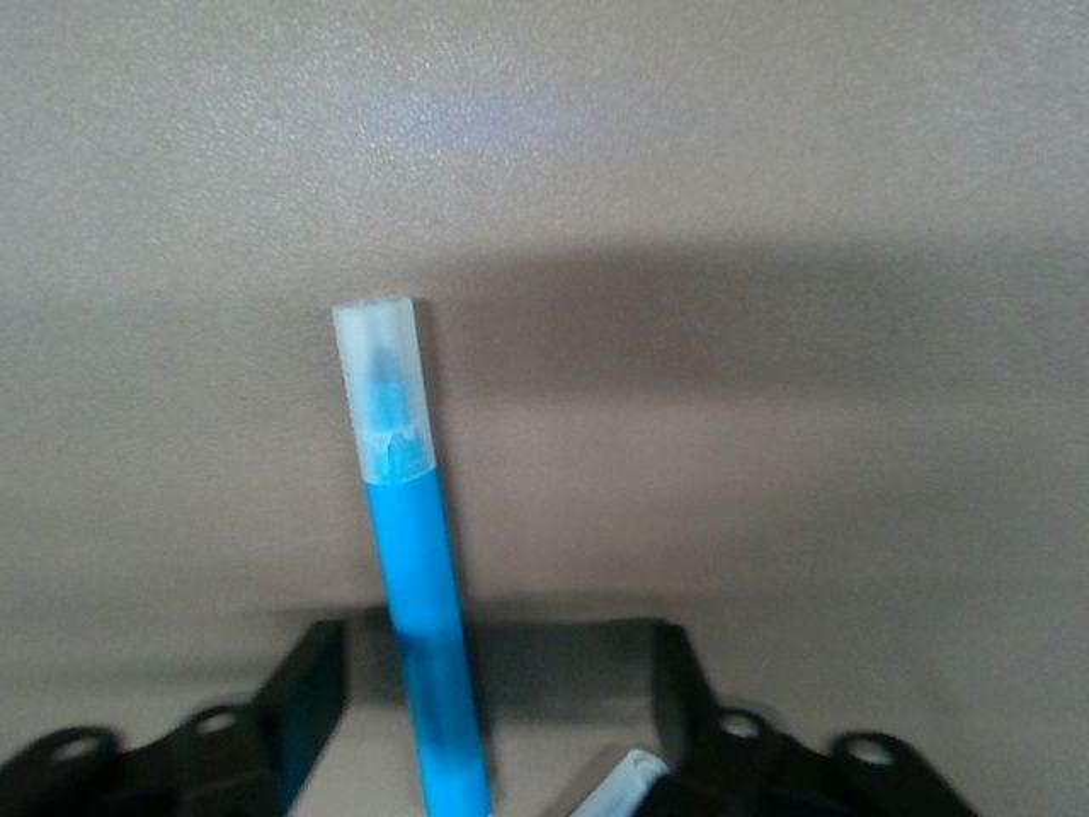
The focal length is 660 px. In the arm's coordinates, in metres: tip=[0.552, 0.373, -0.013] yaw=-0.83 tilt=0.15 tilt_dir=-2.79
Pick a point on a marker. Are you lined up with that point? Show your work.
Marker: pixel (376, 331)
Where the gripper would land: (505, 650)
Gap right in the image ≈ -0.021 m
Gap up in the image ≈ 0.083 m
Image right, in the arm's axes = (cos(yaw), sin(yaw)) = (cos(-0.83), sin(-0.83)) = (0.675, -0.738)
Image up, in the arm's axes = (-sin(yaw), cos(yaw)) = (0.738, 0.675)
Move = gap right · image right + gap up · image up = -0.021 · (0.675, -0.738) + 0.083 · (0.738, 0.675) = (0.047, 0.072) m
Goal = tip + move = (0.552, 0.373) + (0.047, 0.072) = (0.599, 0.445) m
Length of the move = √(0.047² + 0.072²) = 0.086 m
Lined up (within 0.02 m)? 0.086 ≥ 0.02, so no
